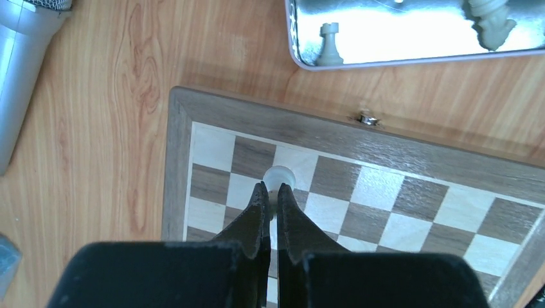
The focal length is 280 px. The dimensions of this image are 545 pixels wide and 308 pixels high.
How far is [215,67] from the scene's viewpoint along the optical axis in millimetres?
213

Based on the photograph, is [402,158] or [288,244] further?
[402,158]

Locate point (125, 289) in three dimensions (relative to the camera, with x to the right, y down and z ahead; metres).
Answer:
(-0.017, 0.015, 0.031)

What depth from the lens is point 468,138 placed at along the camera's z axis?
0.200m

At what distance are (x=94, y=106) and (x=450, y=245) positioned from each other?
0.311m

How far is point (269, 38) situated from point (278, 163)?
91 millimetres

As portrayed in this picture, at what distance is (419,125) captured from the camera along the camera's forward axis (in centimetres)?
20.3

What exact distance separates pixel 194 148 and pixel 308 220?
140 mm

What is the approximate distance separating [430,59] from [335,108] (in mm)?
68

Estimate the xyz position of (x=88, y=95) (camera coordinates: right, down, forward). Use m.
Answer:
(-0.164, -0.053, 0.238)

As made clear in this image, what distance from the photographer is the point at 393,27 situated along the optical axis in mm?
181

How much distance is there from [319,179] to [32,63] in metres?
0.237

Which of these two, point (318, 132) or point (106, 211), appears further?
point (106, 211)

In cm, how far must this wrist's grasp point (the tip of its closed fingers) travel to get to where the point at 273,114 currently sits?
6.4

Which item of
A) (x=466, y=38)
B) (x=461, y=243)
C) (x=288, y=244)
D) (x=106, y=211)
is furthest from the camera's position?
(x=106, y=211)

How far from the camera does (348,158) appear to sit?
0.640 feet

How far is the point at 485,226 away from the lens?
19.5cm

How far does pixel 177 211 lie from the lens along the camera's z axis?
0.233 metres

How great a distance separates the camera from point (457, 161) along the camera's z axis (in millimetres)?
183

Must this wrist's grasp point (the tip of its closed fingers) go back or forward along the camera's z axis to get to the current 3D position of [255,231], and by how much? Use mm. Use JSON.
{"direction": "back", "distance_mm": 66}

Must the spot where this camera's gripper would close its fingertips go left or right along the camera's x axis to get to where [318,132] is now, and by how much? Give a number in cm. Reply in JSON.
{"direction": "right", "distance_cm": 3.0}

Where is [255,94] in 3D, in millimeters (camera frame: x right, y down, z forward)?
(-17, -48, 215)

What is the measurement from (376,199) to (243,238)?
0.148 meters

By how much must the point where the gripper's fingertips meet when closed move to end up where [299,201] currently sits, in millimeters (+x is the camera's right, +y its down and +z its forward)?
(18, 16, 62)

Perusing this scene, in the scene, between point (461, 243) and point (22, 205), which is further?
point (22, 205)

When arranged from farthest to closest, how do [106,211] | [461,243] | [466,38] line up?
[106,211] > [461,243] > [466,38]

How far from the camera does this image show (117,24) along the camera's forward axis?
8.42 inches
